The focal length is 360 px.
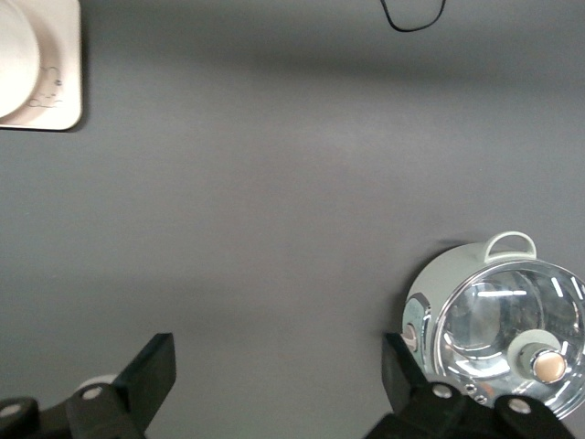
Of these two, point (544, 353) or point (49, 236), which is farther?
point (49, 236)

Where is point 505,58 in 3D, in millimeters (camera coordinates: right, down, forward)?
(340, -260, 563)

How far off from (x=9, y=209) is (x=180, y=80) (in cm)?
35.7

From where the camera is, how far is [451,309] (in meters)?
0.466

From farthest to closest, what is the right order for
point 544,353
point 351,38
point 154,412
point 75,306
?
point 75,306, point 351,38, point 544,353, point 154,412

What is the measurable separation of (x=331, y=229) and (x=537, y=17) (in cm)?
46.8

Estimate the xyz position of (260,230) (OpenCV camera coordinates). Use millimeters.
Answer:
(-58, 15, 588)

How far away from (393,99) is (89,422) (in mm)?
579

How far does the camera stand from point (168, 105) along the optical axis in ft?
1.854

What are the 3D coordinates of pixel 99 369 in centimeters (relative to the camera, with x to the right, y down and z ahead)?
(-34.1, 26.0, 61.0)

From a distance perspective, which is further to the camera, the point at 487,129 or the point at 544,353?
the point at 487,129

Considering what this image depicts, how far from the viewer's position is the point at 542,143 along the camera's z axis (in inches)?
22.77

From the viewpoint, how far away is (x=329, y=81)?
564mm

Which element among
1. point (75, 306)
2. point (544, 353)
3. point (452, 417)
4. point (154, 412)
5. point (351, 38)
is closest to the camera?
point (452, 417)

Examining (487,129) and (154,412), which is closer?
(154,412)

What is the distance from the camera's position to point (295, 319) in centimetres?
60.5

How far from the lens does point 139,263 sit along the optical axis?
0.592m

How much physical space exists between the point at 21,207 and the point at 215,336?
0.386 m

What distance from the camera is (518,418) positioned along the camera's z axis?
0.091m

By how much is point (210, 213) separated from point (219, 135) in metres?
0.127

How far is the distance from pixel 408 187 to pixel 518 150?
193mm

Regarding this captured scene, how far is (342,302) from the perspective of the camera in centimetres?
60.3

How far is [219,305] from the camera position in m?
0.601
